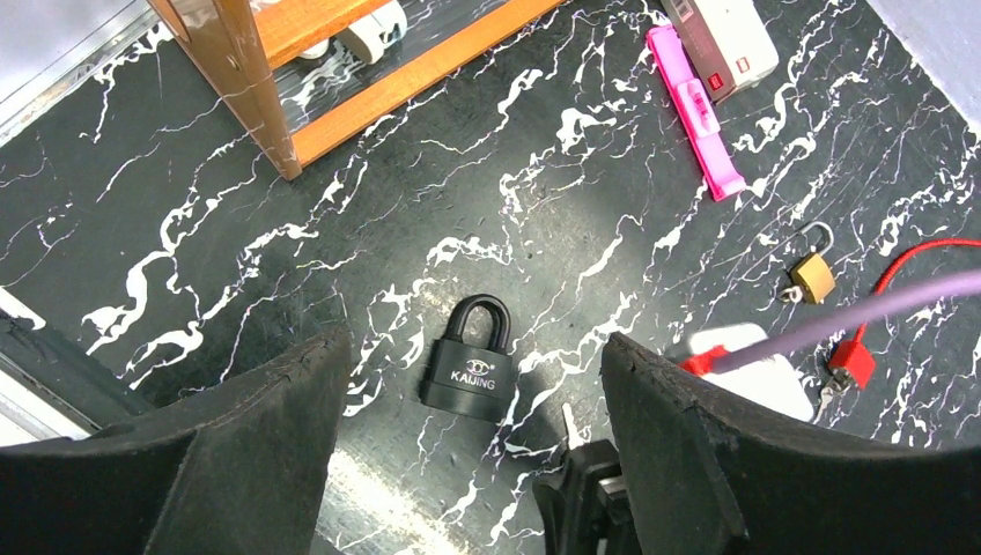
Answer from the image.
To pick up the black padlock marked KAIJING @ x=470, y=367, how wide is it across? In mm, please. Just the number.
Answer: 60
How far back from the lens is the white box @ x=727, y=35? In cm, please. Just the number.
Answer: 41.5
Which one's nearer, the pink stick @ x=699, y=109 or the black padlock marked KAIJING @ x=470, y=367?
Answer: black padlock marked KAIJING
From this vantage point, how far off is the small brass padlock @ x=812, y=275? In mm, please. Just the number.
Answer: 445
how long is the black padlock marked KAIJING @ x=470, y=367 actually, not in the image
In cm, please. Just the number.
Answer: 8.8
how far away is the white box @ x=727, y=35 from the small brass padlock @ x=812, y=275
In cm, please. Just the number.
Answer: 22.3
